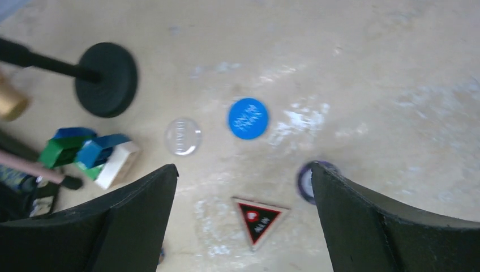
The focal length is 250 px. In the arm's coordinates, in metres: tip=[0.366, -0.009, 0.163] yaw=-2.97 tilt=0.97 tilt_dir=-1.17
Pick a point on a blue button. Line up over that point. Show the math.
Blue button: pixel (249, 113)
Where the gripper would land: (282, 175)
Gap right in the image ≈ -0.036 m
Gap up in the image ≈ 0.073 m
Image right, in the arm's axes = (cos(yaw), sin(yaw)) = (cos(-2.97), sin(-2.97)) = (-0.985, -0.171)
Image up, in the arm's axes = (-sin(yaw), cos(yaw)) = (0.171, -0.985)
Move = gap right · image right + gap up · image up = -0.036 · (-0.985, -0.171) + 0.073 · (0.171, -0.985) = (0.048, -0.066) m
New position = tip + move = (0.366, -0.009) + (0.048, -0.066) = (0.414, -0.075) m
Length of the move = √(0.048² + (-0.066)²) = 0.082 m
Lined up already (within 0.02 m)? 0.082 ≥ 0.02, so no
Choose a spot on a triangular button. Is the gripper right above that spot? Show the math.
Triangular button: pixel (262, 216)
Where the gripper would land: (282, 175)
Gap right in the image ≈ -0.026 m
Gap up in the image ≈ -0.048 m
Image right, in the arm's axes = (cos(yaw), sin(yaw)) = (cos(-2.97), sin(-2.97)) = (-0.985, -0.171)
Image up, in the arm's axes = (-sin(yaw), cos(yaw)) = (0.171, -0.985)
Move = gap right · image right + gap up · image up = -0.026 · (-0.985, -0.171) + (-0.048) · (0.171, -0.985) = (0.017, 0.052) m
New position = tip + move = (0.366, -0.009) + (0.017, 0.052) = (0.383, 0.043) m
Length of the move = √(0.017² + 0.052²) = 0.055 m
Lined up (within 0.02 m)? 0.055 ≥ 0.02, so no
